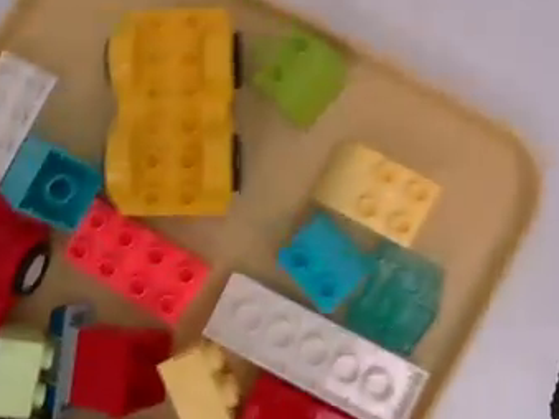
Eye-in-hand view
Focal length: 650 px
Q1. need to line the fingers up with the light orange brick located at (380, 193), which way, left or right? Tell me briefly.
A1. Confirmed: right.

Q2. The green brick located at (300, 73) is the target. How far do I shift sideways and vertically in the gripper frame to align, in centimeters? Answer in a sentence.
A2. To center the green brick located at (300, 73) on the tool axis, the gripper moves 1.5cm to the right and 2.7cm down.

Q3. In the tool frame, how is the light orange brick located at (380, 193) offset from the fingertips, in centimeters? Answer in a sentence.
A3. The hand-frame displacement from the fingertips to the light orange brick located at (380, 193) is 5.1cm to the right, 7.6cm down and 18.5cm forward.

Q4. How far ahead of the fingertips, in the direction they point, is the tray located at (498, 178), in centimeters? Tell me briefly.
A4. About 20.2cm.

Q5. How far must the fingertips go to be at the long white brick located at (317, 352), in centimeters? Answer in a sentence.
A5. The long white brick located at (317, 352) is 20.6cm away.

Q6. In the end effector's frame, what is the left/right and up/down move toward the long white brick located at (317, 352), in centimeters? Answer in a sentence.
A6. To center the long white brick located at (317, 352) on the tool axis, the gripper moves 2.3cm to the right and 13.8cm down.

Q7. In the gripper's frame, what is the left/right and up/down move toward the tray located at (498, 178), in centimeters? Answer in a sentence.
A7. To line the gripper up with the tray located at (498, 178) in its own frame, it should move 11.1cm to the right and 7.7cm down.

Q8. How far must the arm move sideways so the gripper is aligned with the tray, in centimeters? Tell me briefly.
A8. 11.1cm to the right to line up with the tray.

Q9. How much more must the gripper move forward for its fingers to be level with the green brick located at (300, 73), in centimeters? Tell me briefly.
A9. 21.2cm from the fingertips.

